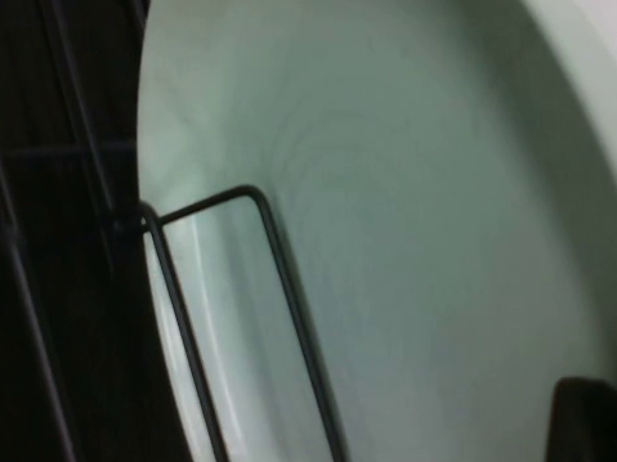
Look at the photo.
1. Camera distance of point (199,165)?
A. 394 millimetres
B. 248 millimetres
B
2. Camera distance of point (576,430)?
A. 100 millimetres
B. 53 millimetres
A
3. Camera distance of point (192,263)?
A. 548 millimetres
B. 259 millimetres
B
